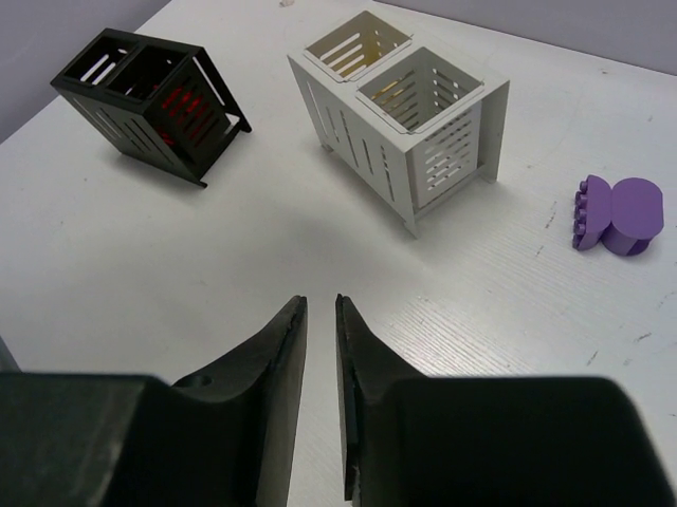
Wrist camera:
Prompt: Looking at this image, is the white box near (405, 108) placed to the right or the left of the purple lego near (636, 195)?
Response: Left

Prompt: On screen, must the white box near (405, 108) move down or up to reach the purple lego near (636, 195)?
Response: Down

